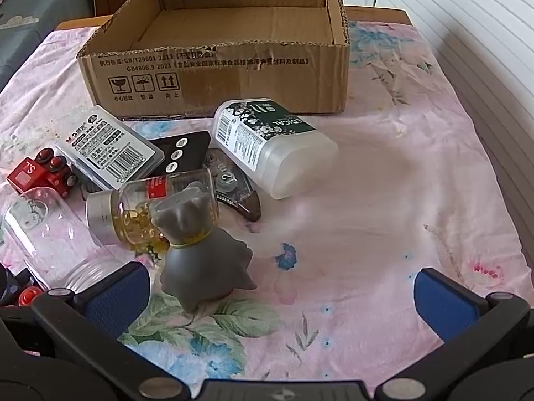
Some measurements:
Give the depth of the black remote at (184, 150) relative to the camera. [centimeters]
about 32.8 cm
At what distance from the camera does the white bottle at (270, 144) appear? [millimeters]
about 288 mm
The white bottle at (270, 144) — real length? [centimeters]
about 9.6 cm
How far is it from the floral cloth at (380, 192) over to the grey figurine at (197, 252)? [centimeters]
about 15.7 cm
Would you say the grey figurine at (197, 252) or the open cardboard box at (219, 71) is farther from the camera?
the open cardboard box
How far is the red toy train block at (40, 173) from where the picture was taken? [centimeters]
about 30.5 cm
